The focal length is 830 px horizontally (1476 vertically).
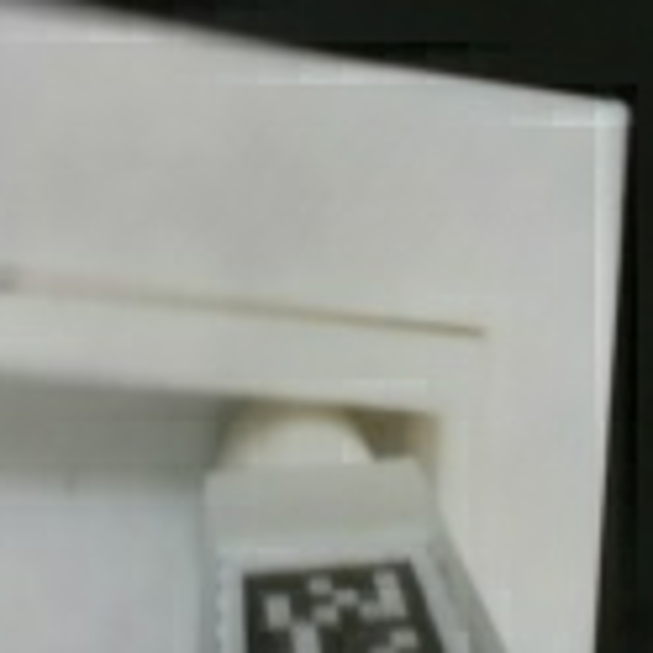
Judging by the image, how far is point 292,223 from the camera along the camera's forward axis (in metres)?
0.119

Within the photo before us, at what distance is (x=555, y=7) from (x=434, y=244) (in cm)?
4.6

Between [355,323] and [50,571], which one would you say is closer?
[355,323]

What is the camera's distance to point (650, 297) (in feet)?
0.520

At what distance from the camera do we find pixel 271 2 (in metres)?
0.144

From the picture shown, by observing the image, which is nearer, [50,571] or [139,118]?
[139,118]

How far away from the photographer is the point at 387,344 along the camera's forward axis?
0.404ft

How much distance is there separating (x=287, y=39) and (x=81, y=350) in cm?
5.0

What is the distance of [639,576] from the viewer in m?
0.162

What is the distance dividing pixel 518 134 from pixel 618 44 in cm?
4.1

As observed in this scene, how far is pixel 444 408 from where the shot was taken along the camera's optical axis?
12.5cm

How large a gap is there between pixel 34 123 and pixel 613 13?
101mm

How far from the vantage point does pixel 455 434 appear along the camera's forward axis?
0.412 ft

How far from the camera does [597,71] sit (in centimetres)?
15.4

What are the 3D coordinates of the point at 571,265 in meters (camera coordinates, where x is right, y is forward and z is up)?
(0.037, 0.126, 0.005)

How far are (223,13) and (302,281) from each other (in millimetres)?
38

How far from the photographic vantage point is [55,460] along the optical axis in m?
0.142

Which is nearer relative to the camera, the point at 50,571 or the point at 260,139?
the point at 260,139

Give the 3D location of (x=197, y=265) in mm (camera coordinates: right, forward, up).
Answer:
(-18, 118, 5)

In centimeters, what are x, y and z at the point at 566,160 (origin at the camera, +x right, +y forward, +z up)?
(3.5, 12.5, 1.4)

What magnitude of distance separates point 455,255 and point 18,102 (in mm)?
63
